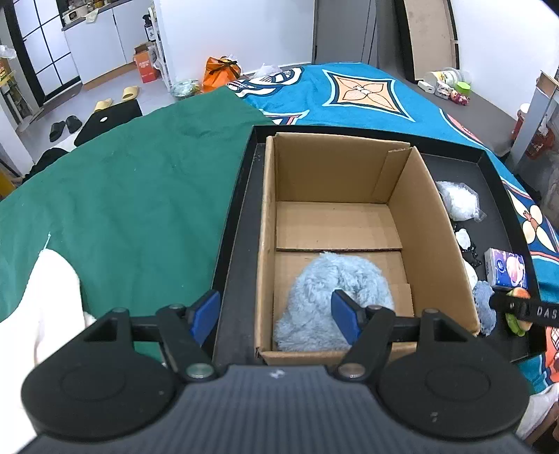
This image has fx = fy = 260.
[request] Estimate how far from the lens pixel <201, 127> is. Report lengths in cm.
[reply] 42.8
[request] Say the depth of pixel <156, 302>. Report lengths in cm.
[reply] 25.4
[request] How far is pixel <465, 72> from me, looking through this camera in cm?
[reply] 64.1
[request] Along the camera's viewing axis, how much farther is pixel <146, 259> than pixel <164, 419> in cm?
[reply] 24.5
[request] Along the viewing direction, how far away is pixel <288, 46> in cm?
[reply] 132.5
[request] Distance between pixel <146, 259> and pixel <325, 335> please
Report lengths in cm.
[reply] 22.9
[request] Let me know the depth of pixel <325, 335>. Report lengths in cm.
[reply] 16.2
[request] Please estimate how far pixel <201, 127> lies from pixel <164, 419>. Report lengths in cm.
[reply] 46.3
